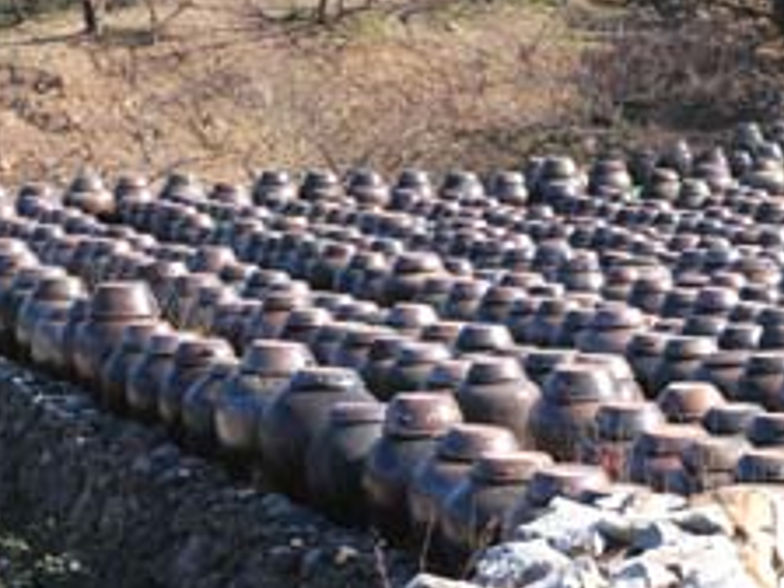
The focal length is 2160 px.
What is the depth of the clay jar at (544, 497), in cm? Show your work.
Opposite edges: (504, 529), (611, 481)
True size ≈ 41.4 cm
Size in pixels = √((611 - 504)² + (529 - 481)²) = 117 px
Distance = focal length · true size / size in pixels = 2160 · 41.4 / 117 = 764.3 cm
